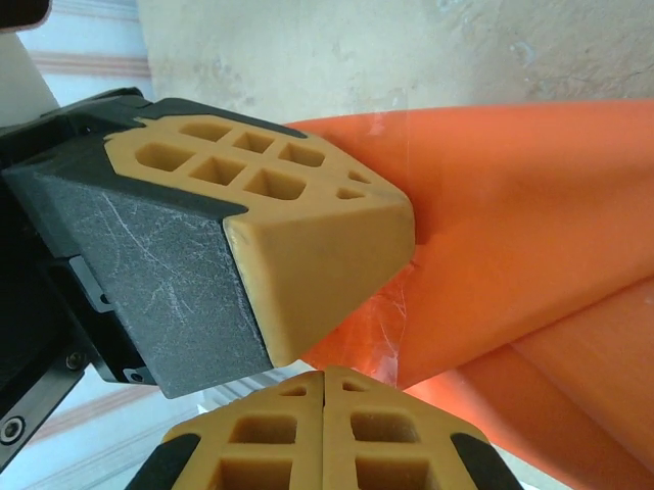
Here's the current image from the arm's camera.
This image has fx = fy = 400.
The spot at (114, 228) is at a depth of 7.0 centimeters.
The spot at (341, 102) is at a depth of 31.2 centimeters.
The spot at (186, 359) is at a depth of 8.6 centimeters.
